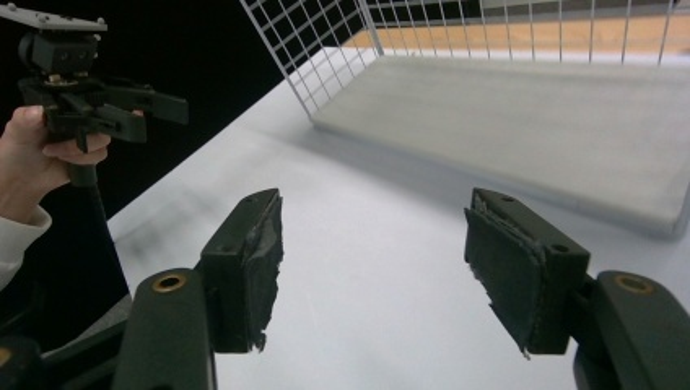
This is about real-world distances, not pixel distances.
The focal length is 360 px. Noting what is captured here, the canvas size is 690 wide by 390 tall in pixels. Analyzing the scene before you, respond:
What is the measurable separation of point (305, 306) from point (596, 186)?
23.3 cm

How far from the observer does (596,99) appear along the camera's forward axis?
0.958 feet

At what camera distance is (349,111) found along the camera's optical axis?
45.1 cm

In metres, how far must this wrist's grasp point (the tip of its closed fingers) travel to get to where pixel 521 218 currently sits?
0.044

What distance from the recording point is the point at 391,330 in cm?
24.7

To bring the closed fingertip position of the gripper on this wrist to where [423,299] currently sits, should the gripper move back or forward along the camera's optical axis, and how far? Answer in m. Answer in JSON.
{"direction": "forward", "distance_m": 0.140}

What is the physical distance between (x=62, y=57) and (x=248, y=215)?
0.353m

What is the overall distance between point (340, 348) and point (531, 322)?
0.201m

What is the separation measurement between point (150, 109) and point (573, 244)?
0.382 m

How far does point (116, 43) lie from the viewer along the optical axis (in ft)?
2.904

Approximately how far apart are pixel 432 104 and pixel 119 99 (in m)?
0.321

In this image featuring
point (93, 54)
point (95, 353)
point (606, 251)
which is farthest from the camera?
point (93, 54)

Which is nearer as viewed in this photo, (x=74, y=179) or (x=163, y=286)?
(x=163, y=286)

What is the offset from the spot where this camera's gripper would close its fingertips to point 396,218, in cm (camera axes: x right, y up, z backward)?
(3.7, -1.5, -20.3)

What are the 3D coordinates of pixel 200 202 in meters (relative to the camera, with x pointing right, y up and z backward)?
(-0.193, -0.010, -0.476)

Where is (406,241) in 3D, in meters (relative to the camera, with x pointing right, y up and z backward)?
(0.051, -0.039, -0.294)

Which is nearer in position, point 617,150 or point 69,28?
point 617,150

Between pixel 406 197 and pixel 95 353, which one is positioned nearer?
pixel 95 353

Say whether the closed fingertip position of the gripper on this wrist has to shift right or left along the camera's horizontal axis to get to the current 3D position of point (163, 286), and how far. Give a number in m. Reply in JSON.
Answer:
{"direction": "left", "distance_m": 0.044}

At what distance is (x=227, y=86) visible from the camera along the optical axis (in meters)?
1.046

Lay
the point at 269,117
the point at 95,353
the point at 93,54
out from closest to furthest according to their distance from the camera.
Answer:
the point at 95,353
the point at 93,54
the point at 269,117

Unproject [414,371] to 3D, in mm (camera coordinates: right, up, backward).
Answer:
(44, -112, -223)

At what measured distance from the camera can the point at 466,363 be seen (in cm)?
21.4

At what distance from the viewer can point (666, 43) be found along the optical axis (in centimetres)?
30.1

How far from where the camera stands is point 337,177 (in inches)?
15.38

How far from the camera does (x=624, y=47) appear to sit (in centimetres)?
30.7

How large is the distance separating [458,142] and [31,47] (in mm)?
388
